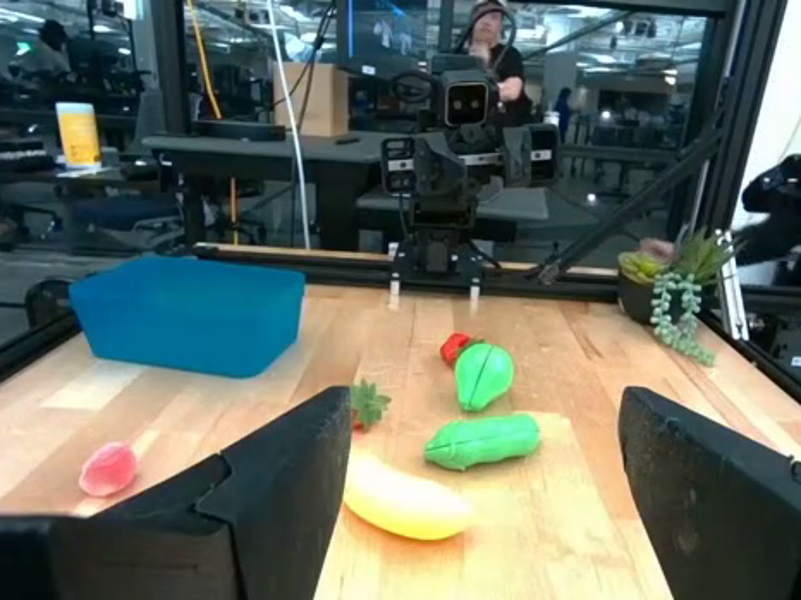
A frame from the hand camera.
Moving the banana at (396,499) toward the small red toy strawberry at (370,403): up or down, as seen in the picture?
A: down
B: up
B
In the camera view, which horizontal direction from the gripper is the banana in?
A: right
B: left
B
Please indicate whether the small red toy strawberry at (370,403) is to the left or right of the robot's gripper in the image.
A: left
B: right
A
